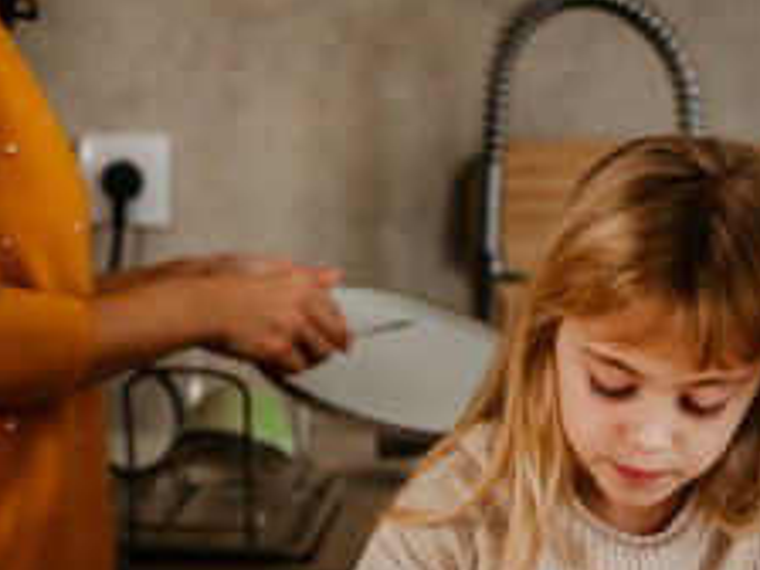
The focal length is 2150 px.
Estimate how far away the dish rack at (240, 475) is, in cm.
225.6
